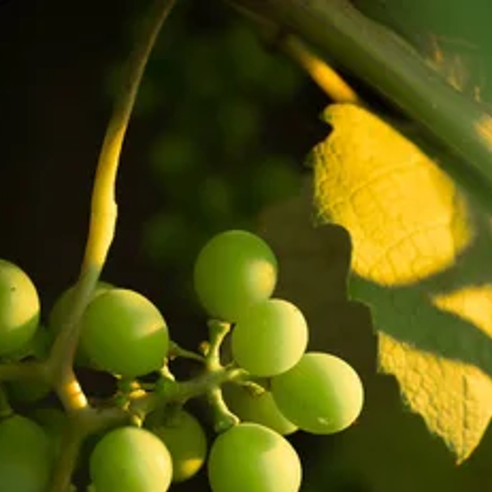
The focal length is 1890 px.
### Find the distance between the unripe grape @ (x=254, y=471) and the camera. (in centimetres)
Around 24.9 cm.

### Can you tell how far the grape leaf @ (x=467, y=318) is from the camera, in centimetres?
Around 29.2 cm.

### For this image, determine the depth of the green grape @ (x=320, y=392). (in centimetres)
Around 25.1 cm.

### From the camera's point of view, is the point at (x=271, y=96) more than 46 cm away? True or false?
False.

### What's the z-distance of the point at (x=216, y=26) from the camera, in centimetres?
Around 30.7 cm.

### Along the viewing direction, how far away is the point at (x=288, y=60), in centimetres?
Around 30.3 cm.

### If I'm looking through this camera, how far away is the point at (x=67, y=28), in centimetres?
Around 34.3 cm.

